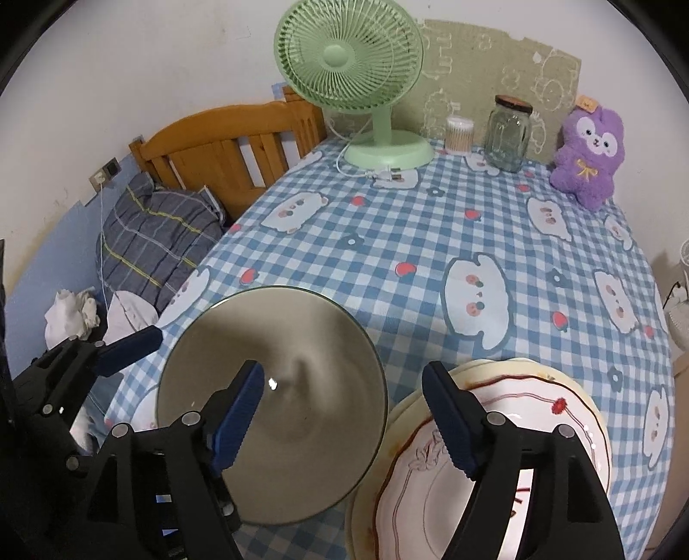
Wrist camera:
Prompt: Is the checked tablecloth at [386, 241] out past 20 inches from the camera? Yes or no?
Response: no

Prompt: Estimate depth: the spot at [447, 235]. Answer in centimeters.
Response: 30.3 centimeters

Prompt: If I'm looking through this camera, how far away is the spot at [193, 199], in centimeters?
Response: 80.8 centimeters

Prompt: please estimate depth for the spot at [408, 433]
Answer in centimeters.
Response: 14.3 centimeters

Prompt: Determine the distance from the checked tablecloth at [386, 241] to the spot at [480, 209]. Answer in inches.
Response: 6.2 inches

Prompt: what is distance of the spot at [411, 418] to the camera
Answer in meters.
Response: 0.151 meters

